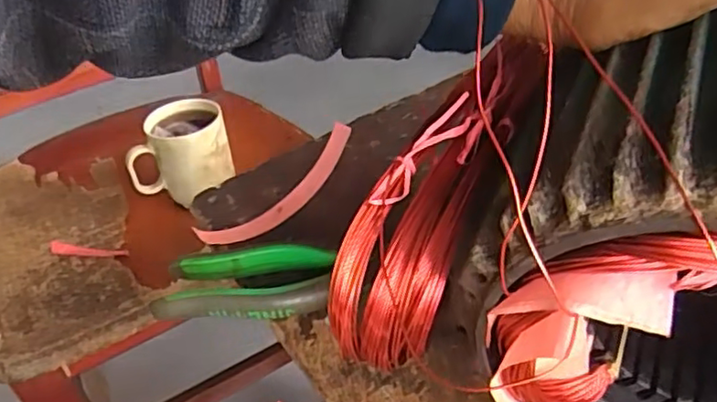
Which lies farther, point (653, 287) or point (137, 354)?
point (137, 354)

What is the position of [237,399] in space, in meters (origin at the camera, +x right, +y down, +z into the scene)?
(-0.191, 0.314, 0.995)

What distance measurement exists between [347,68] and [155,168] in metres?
1.010

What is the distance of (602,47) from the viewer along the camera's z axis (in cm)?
23.2

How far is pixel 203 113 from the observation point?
0.709 metres

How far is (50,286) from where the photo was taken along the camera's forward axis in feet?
2.119

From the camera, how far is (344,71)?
1643 mm

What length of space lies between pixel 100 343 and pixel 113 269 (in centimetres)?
8.9

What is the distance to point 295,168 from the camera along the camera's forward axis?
47.6cm

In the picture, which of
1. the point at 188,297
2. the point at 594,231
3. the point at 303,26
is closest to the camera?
the point at 594,231

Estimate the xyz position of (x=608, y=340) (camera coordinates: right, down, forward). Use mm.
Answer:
(103, 58, 260)

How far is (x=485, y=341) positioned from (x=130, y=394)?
0.911 metres

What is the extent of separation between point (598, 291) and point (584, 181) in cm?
3.3

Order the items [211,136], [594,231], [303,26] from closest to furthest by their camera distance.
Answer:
[594,231] → [303,26] → [211,136]

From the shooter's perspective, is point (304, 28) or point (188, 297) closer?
point (304, 28)

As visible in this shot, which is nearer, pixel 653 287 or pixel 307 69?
pixel 653 287

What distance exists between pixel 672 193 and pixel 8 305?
0.641m

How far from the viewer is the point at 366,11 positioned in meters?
0.241

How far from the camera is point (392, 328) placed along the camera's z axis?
0.876ft

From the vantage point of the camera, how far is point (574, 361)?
0.256 meters

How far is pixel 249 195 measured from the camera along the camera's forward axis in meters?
0.470

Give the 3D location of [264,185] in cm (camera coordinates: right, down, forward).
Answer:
(-7.0, -1.1, 47.2)

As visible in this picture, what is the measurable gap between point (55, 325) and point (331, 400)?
39.1cm
